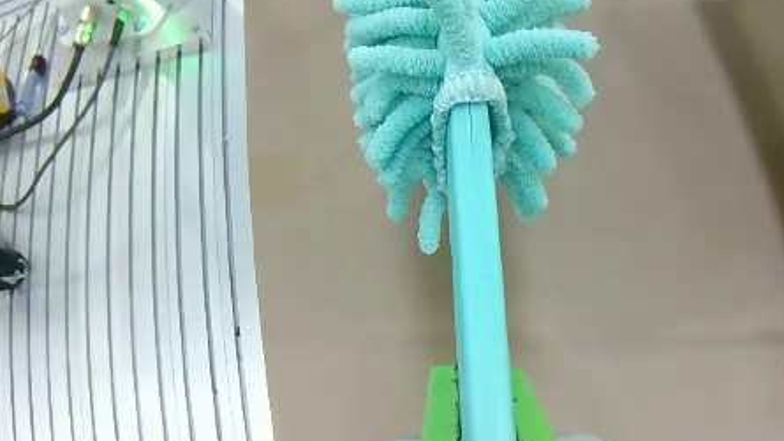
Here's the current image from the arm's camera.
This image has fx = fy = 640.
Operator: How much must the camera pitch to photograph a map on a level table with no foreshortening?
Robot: 22 degrees
